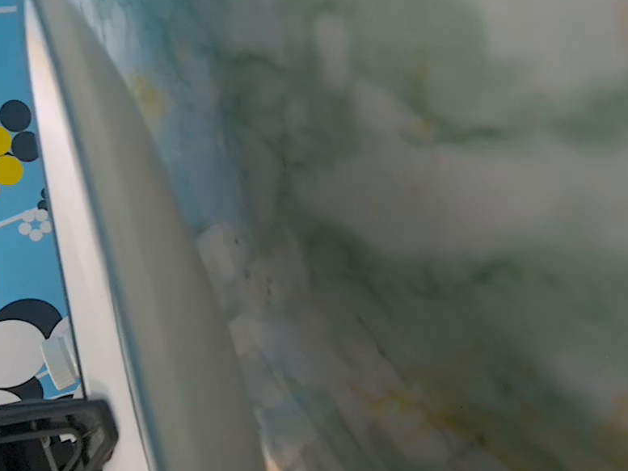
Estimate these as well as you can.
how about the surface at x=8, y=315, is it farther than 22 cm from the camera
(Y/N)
Y.
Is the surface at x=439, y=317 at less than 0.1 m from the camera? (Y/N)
Y.
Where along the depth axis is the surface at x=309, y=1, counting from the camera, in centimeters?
Roughly 6.5 cm from the viewpoint.
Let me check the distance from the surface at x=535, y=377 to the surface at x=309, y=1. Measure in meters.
Close to 0.046 m.
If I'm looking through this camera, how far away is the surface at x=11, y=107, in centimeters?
About 47.4 cm.
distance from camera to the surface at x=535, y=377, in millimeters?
It's roughly 57 mm from the lens.
